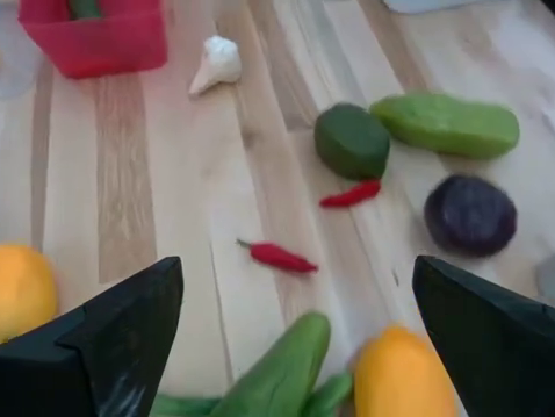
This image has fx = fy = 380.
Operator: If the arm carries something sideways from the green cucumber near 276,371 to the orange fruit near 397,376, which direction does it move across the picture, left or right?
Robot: right
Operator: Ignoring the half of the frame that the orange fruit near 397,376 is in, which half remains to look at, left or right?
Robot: left
